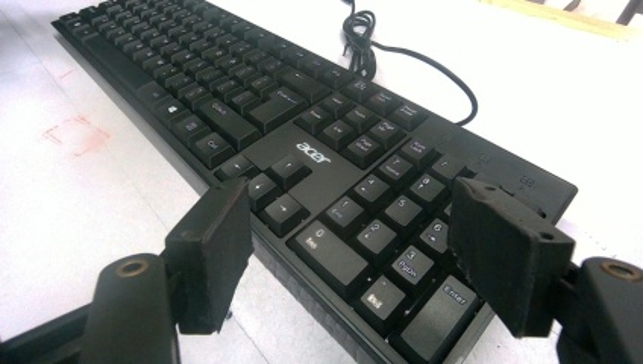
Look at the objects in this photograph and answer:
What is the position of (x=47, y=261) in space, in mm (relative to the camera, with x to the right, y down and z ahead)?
(-136, 40, 163)

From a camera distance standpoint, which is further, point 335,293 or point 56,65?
point 56,65

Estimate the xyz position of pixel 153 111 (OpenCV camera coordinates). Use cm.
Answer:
(-10.8, -4.5, 21.2)

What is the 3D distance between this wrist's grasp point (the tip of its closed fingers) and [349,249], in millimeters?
36

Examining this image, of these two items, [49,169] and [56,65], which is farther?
[56,65]

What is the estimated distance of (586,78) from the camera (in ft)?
0.886

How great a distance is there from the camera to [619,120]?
9.22 inches

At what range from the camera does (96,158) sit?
0.692 feet

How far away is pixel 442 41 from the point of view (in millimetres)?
309

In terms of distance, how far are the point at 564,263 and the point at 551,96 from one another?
0.242 meters

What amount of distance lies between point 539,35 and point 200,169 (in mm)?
340

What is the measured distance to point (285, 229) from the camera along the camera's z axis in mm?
152

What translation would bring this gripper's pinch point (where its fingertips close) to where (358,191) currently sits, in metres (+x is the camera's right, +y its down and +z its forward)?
(0.009, -0.001, 0.048)

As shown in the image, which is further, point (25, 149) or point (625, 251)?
point (25, 149)

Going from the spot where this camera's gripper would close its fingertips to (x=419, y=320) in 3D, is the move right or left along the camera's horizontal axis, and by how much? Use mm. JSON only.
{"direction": "right", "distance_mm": 28}

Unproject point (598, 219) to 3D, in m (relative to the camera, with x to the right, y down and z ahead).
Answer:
(0.151, 0.021, 0.178)

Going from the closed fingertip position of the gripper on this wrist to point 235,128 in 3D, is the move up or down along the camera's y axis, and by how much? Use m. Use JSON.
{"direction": "up", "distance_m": 0.038}

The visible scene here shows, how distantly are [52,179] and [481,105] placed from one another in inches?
11.53

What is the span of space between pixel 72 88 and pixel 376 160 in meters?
0.255

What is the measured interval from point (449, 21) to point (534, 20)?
9.1 centimetres

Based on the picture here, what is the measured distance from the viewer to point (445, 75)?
0.269 m

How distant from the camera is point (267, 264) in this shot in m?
0.157

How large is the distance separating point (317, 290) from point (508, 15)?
36.7 centimetres

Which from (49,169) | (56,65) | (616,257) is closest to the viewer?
(616,257)

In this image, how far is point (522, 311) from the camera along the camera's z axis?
0.069m

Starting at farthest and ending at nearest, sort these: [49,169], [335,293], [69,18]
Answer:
[69,18]
[49,169]
[335,293]

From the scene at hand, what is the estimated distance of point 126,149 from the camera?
21.6cm
